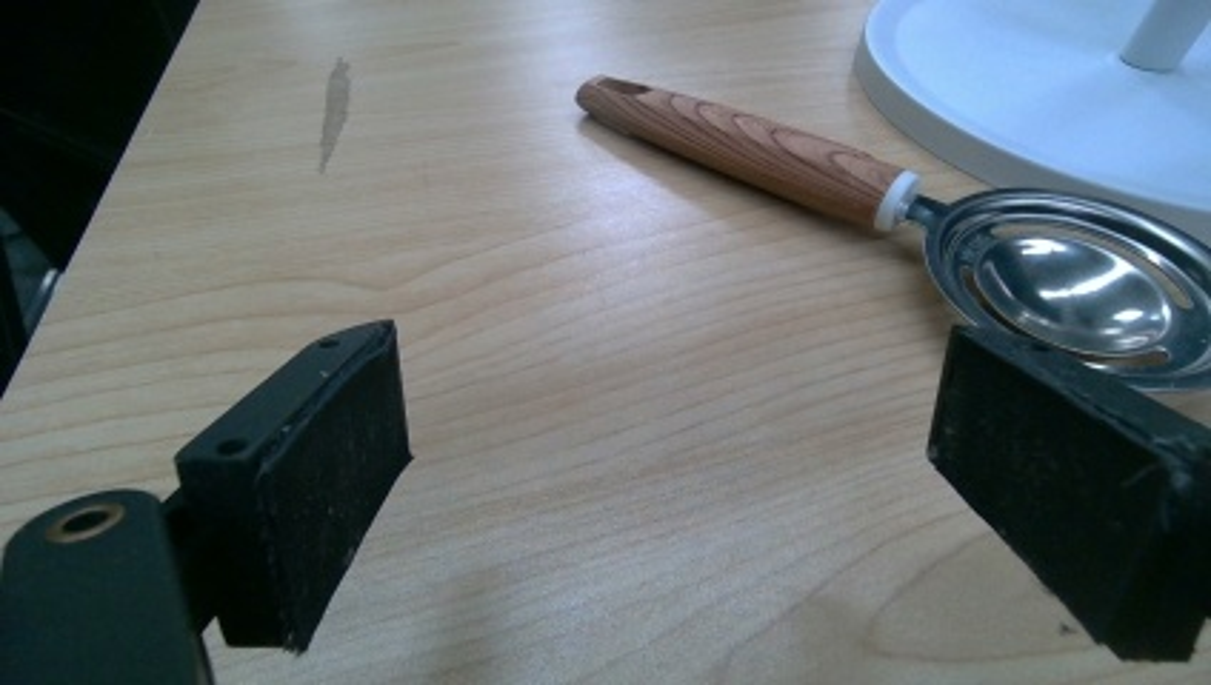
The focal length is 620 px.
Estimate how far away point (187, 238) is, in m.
0.188
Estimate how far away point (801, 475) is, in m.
0.131
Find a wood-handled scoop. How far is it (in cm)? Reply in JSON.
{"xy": [1061, 266], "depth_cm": 15.7}
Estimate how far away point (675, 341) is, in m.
0.157
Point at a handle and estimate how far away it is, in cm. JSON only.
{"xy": [795, 164], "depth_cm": 18.1}
